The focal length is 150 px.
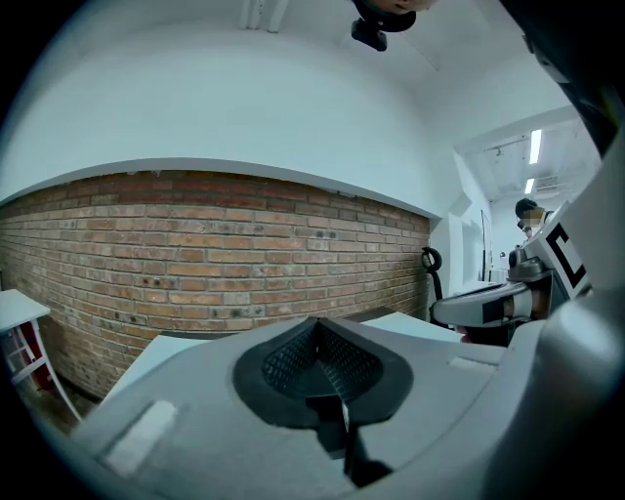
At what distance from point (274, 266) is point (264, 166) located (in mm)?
402

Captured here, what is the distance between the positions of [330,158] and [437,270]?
885 mm

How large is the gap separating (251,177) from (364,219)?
2.085 feet

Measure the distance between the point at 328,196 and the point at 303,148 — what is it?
271 mm

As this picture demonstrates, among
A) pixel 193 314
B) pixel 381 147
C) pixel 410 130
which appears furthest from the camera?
pixel 410 130

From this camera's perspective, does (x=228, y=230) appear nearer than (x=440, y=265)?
Yes

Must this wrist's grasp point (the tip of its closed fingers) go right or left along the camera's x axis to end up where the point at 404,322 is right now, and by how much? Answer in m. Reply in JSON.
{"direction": "right", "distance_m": 0.446}

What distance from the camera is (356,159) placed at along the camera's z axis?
63.9cm

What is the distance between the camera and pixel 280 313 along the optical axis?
2.040ft

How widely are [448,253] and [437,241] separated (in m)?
0.143

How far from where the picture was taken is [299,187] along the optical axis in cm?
67.0

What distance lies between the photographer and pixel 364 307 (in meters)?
0.811

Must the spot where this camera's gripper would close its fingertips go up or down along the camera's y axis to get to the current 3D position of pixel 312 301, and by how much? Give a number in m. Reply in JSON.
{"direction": "down", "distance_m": 0.209}

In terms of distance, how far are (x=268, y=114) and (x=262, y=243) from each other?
552mm

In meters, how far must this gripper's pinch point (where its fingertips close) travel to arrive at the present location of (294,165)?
0.557

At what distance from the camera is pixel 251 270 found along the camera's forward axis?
58.2 centimetres

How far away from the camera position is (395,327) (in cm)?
59.5

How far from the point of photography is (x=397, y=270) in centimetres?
93.9

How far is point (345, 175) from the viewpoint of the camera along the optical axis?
61.0 cm

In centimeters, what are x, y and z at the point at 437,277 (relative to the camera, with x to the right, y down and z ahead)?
(71.3, 17.9, 69.7)

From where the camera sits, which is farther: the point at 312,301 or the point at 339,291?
the point at 339,291

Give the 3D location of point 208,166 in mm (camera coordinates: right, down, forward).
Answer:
(-399, -304, 443)

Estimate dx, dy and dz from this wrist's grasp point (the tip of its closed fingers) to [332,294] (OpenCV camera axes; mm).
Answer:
(84, 189, 618)

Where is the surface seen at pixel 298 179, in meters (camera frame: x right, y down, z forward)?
(-0.068, -0.288, 0.589)

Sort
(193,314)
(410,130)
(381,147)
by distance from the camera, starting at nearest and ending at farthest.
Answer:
(193,314), (381,147), (410,130)

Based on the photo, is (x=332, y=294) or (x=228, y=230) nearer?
(x=228, y=230)

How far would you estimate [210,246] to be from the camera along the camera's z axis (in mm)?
518
